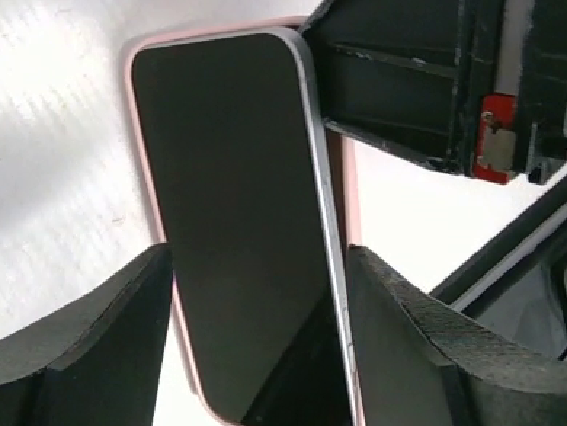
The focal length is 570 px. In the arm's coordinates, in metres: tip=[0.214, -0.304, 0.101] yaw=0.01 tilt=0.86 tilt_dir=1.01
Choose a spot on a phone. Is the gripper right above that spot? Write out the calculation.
Phone: at (240, 242)
Where the gripper would land: (147, 201)
Error right in the image ≈ 0.018 m
Error up in the image ≈ -0.009 m
Image right, in the arm's axes = (cos(yaw), sin(yaw)) = (cos(0.01), sin(0.01)) = (1.000, 0.010)
Image up, in the arm's axes = (-sin(yaw), cos(yaw)) = (-0.010, 1.000)
Move = error right × image right + error up × image up = 0.018 × (1.000, 0.010) + (-0.009) × (-0.010, 1.000) = (0.018, -0.009) m
Target = tip + move = (0.214, -0.304) + (0.018, -0.009) = (0.232, -0.313) m
Distance to move = √(0.018² + (-0.009)²) = 0.02012 m
Lined up (within 0.02 m)? 0.02012 ≥ 0.02, so no
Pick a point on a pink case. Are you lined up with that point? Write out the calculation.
Pink case: at (348, 215)
Where the gripper would land: (147, 201)
Error right in the image ≈ 0.039 m
Error up in the image ≈ 0.004 m
Image right, in the arm's axes = (cos(yaw), sin(yaw)) = (cos(0.01), sin(0.01)) = (1.000, 0.010)
Image up, in the arm's axes = (-sin(yaw), cos(yaw)) = (-0.010, 1.000)
Move = error right × image right + error up × image up = 0.039 × (1.000, 0.010) + 0.004 × (-0.010, 1.000) = (0.039, 0.004) m
Target = tip + move = (0.214, -0.304) + (0.039, 0.004) = (0.253, -0.300) m
Distance to move = √(0.039² + 0.004²) = 0.039 m
Lined up (within 0.02 m)? 0.039 ≥ 0.02, so no
